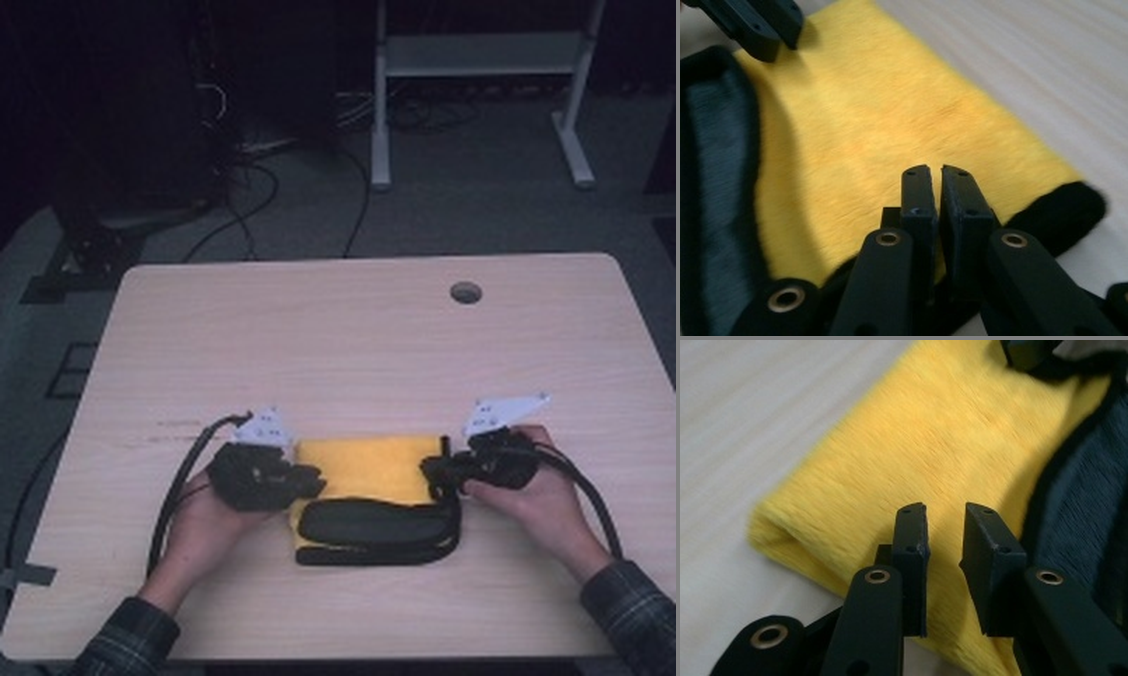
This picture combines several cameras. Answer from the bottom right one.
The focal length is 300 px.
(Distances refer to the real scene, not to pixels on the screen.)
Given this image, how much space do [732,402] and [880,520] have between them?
0.380 ft

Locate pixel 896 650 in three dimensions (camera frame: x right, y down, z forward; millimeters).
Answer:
(-1, 24, 50)

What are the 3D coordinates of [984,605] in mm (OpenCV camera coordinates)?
(21, 25, 78)

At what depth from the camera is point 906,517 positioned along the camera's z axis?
0.306 ft

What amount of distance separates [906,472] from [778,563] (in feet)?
0.218

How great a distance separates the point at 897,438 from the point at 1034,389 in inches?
3.87

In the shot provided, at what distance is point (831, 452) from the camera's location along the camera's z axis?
0.133 m

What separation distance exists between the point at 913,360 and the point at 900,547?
0.139 m

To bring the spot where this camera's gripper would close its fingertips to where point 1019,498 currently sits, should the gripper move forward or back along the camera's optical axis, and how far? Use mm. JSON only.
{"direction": "forward", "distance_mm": 28}

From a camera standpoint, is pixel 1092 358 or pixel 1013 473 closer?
pixel 1013 473

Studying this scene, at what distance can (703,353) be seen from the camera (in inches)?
7.26

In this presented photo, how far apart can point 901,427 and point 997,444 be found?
0.052 m

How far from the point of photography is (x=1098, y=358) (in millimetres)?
183

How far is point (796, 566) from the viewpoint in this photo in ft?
0.361

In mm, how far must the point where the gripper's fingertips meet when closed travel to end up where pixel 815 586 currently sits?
53

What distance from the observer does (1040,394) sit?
7.24 inches

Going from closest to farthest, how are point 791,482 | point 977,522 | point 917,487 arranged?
point 977,522
point 791,482
point 917,487

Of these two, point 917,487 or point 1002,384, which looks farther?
point 1002,384

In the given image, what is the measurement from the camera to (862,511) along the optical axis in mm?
118

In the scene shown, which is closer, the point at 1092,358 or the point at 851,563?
the point at 851,563

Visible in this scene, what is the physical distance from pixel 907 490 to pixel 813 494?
40 millimetres

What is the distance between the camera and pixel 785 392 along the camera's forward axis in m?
0.176

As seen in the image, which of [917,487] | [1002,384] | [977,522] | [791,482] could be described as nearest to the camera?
[977,522]

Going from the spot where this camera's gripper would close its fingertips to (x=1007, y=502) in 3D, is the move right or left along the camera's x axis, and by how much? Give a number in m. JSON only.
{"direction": "right", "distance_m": 0.033}

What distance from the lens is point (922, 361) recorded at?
0.178 m

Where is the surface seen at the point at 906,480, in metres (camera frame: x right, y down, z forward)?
(0.001, -0.012, 0.136)

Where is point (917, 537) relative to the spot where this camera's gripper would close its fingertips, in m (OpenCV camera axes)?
(-0.011, 0.000, -0.032)
